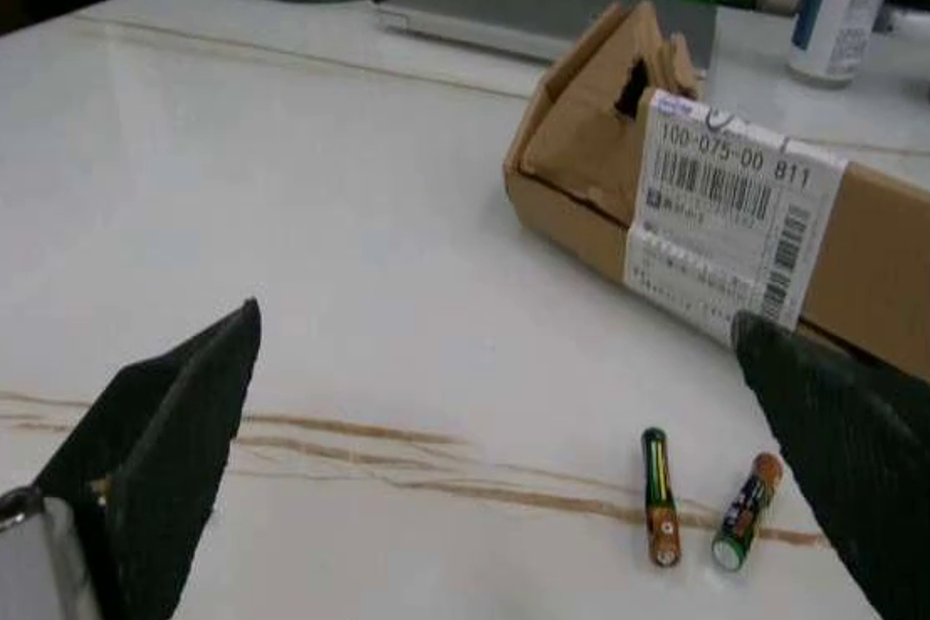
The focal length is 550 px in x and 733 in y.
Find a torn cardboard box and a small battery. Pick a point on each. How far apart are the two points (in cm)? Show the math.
Torn cardboard box: at (700, 209), depth ~ 23.2 cm
Small battery: at (734, 540), depth ~ 18.3 cm
Difference across the image ~ 9.2 cm
Depth difference = 23.2 - 18.3 = 4.9 cm
Total distance = sqrt(difference across the image**2 + depth difference**2) = sqrt(9.2**2 + 4.9**2) = 10.4 cm
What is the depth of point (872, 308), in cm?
19.5
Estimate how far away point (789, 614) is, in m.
0.178
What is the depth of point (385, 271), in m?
0.292
